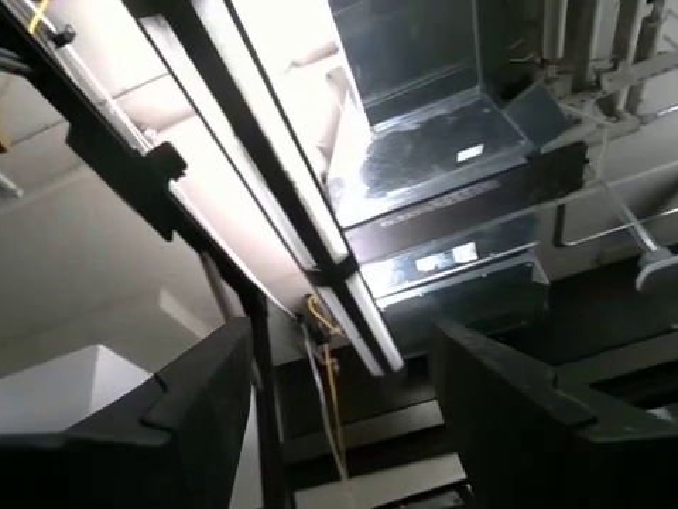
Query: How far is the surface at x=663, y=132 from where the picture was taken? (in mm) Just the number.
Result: 2832
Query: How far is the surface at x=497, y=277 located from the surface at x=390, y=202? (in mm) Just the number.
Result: 1201
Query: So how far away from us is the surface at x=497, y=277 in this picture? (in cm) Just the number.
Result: 308.4
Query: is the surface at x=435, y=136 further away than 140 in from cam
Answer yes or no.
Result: No.
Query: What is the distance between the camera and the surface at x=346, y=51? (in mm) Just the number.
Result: 1453
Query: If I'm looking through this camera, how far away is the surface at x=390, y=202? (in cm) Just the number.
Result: 227.0
